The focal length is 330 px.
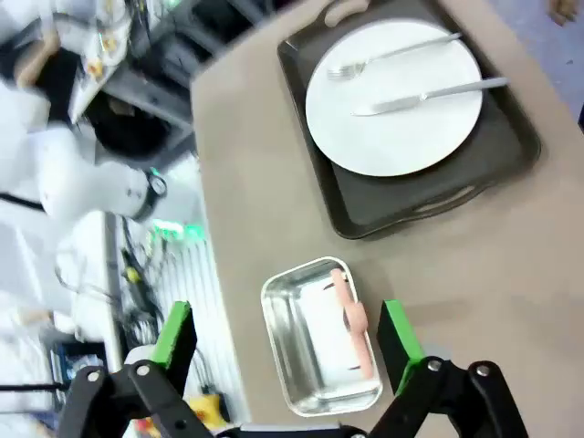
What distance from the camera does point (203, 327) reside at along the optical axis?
73.6 cm

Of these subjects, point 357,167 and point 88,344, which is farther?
point 88,344

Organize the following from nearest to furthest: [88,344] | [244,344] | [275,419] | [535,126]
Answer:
[535,126], [275,419], [244,344], [88,344]

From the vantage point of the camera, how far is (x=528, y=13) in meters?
1.01

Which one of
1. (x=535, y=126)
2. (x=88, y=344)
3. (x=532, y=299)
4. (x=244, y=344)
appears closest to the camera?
(x=532, y=299)

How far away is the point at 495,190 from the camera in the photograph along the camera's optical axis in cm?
34.6

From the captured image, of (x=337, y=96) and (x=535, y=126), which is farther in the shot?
(x=337, y=96)

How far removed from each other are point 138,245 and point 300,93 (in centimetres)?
66.4

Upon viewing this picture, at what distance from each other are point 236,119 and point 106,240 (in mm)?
713

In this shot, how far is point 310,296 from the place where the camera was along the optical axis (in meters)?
0.45

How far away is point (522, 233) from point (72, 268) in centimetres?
137.2

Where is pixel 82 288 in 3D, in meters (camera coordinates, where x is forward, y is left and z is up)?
(1.019, 0.764, -0.231)

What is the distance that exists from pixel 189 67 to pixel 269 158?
142.7 cm

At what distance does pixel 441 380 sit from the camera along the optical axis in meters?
0.10

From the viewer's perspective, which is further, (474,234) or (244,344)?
(244,344)

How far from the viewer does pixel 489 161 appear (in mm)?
350

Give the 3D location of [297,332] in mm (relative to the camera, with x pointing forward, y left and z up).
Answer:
(441, -6, -148)

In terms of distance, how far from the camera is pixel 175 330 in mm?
132

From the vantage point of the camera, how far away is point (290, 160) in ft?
1.67

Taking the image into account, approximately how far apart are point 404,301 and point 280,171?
0.889 ft

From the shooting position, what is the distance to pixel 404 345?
0.12m

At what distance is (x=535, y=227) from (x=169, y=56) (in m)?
1.77

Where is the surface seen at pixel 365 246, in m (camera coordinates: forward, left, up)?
(0.422, -0.094, -0.028)
